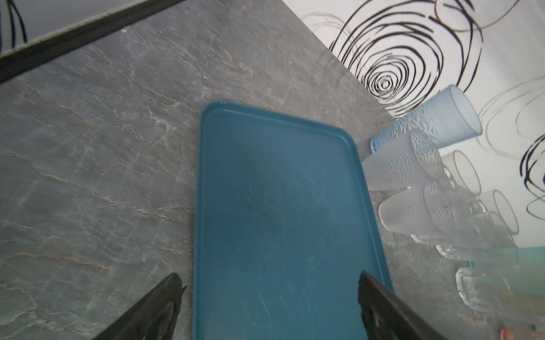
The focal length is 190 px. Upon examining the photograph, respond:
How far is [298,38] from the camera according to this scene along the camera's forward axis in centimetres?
39.6

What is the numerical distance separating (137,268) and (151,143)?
4.48 inches

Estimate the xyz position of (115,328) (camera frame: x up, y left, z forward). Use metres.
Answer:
(-0.047, 0.050, 0.061)

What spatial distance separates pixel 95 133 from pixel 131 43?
0.119 metres

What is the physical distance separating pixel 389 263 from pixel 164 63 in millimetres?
428

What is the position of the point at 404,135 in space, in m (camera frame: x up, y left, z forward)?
(0.051, -0.196, 0.280)

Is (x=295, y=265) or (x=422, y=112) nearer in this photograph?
(x=295, y=265)

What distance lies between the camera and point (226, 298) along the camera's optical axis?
0.189 metres

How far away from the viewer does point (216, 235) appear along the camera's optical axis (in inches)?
7.98

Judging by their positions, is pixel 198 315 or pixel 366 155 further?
pixel 366 155

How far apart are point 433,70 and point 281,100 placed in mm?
381

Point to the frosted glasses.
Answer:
(398, 168)

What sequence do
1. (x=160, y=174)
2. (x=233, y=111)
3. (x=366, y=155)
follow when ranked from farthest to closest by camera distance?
(x=366, y=155) > (x=233, y=111) > (x=160, y=174)

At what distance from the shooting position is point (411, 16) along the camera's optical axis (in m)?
0.385

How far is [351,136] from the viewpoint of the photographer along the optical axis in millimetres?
356

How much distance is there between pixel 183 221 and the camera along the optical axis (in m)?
0.193

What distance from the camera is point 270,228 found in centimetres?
23.4

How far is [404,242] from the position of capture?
343 mm
